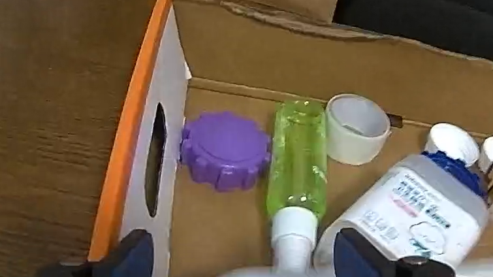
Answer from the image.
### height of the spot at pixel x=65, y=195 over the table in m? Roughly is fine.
0.00 m

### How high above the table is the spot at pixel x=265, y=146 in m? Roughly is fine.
0.02 m

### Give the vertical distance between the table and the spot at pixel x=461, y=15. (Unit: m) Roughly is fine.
0.05 m

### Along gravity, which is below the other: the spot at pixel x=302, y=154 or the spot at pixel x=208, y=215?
the spot at pixel x=208, y=215

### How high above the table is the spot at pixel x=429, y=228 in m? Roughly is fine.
0.04 m

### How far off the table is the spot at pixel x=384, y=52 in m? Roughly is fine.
0.06 m

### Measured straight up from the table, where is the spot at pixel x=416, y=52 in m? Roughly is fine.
0.06 m

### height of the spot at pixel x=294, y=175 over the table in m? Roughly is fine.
0.03 m

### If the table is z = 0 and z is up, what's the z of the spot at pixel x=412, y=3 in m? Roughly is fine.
0.05 m

